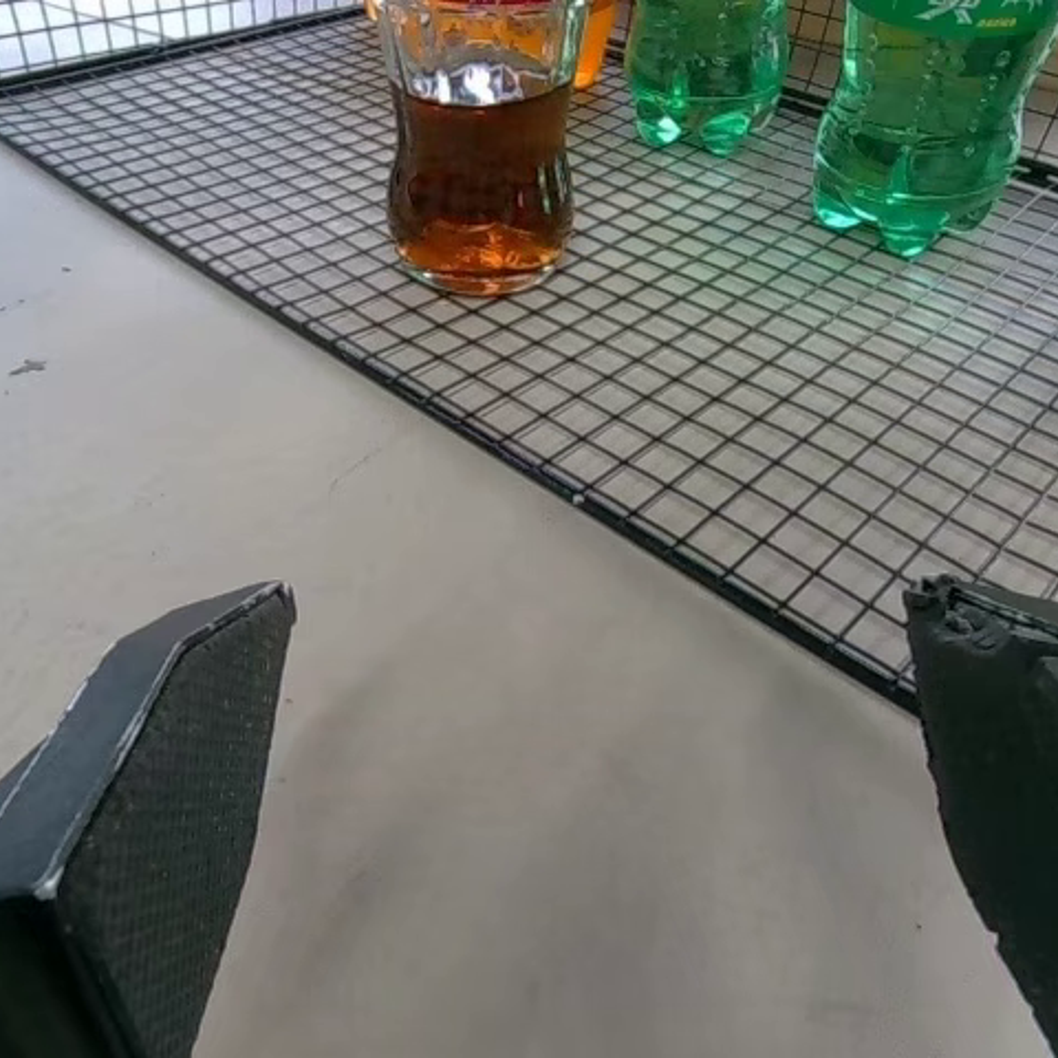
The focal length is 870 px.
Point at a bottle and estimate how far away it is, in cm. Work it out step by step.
Pixel: (922, 122)
Opposite edges: (833, 93), (1018, 135)
Apparent span = √((1018 − 833)² + (135 − 93)²) = 190 px
Actual span ≈ 5.6 cm
Depth = focal length × actual span ÷ apparent span = 870 × 5.6 ÷ 190 = 25.6 cm
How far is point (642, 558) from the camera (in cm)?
17.2
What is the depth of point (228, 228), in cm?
26.9
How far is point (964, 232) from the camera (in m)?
0.277
